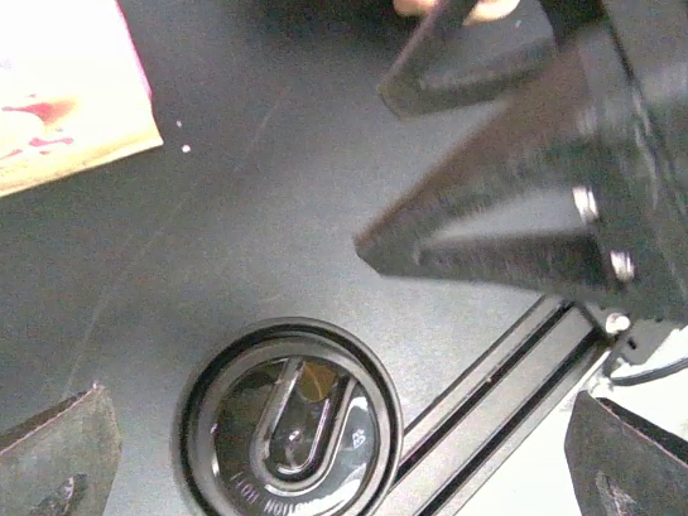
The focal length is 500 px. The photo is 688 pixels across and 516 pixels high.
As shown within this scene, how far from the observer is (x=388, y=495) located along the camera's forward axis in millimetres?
300

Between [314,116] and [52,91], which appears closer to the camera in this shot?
[52,91]

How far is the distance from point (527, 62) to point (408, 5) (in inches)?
8.50

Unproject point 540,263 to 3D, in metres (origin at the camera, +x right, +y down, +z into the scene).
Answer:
(0.048, 0.001, 0.120)

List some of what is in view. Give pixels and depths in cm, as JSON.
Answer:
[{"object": "black tabletop", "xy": [253, 197], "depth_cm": 31.6}, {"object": "takeout coffee", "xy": [290, 438], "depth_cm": 17.9}]

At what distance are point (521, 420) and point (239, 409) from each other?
221 millimetres

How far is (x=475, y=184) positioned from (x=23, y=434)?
8.7cm

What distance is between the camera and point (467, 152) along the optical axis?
10.1 cm

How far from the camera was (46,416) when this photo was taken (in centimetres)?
7.9

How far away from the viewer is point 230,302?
30.1 cm

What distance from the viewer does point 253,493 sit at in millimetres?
172

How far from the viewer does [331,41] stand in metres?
0.349

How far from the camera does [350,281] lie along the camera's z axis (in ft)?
1.050

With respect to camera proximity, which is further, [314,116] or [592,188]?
[314,116]

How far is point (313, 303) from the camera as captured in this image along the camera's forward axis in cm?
31.2

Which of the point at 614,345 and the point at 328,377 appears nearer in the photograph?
the point at 328,377

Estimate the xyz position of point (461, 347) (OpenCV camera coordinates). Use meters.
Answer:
(0.078, 0.059, 0.328)

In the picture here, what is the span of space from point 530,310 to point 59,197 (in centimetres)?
31.1
